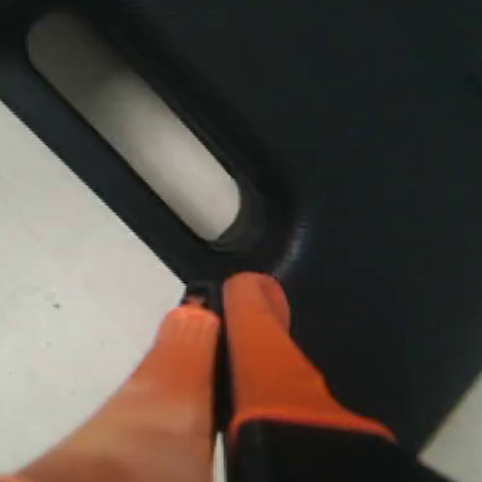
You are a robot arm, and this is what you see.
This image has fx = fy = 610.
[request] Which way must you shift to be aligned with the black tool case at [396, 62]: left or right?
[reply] The black tool case? right.
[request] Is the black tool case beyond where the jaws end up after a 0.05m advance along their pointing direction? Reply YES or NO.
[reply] YES
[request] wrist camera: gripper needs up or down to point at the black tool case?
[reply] I'd say up.
